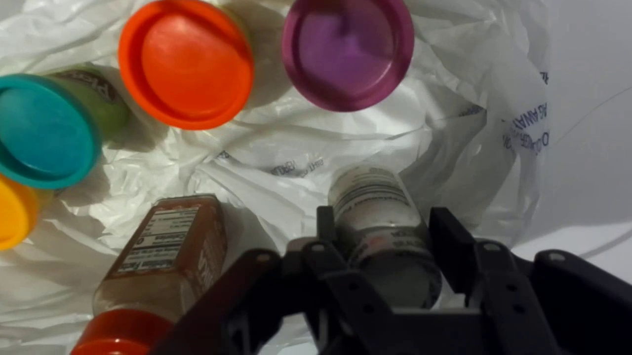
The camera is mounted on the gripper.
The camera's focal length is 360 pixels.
1. What's the distance from my viewpoint to the pale bottle at pixel [367, 196]? Roughly is fine.
18 centimetres
2. Find the distance between the pale bottle at pixel [367, 196] and the spot at pixel [310, 54]. Roughly is fine.
7 centimetres
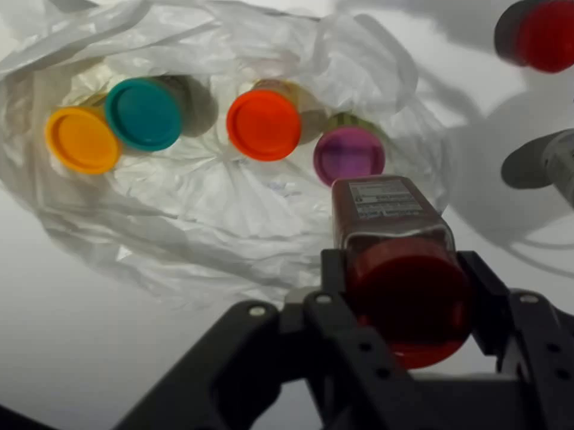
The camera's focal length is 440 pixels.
3. What's the distance from my viewpoint to the white plastic bag at pixel [229, 205]? Roughly is fine.
40 centimetres
4. Find the distance between the red-capped bottle at pixel [384, 205] and the white plastic bag at pixel [229, 205]. Roughly is fine.
24 centimetres
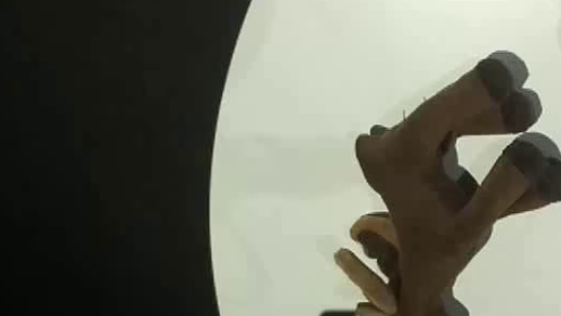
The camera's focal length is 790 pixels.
5. What's the distance from my viewpoint to the table at pixel [301, 97]? Roughly is fine.
60 centimetres
6. Find the distance between the spot at pixel [557, 279] and the table at pixel [301, 97]. Roughly is fine.
23 centimetres
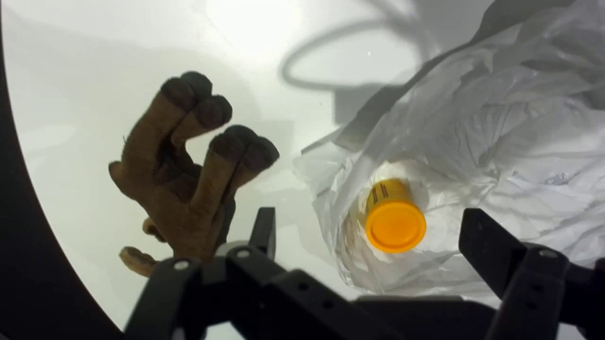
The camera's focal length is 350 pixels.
7. What's the distance from my viewpoint to the spot at pixel [97, 191]? Roughly is fine.
38 centimetres
8. Find the distance between the yellow tub at pixel [396, 224] and the spot at pixel [79, 91]. Roughly is fine.
32 centimetres
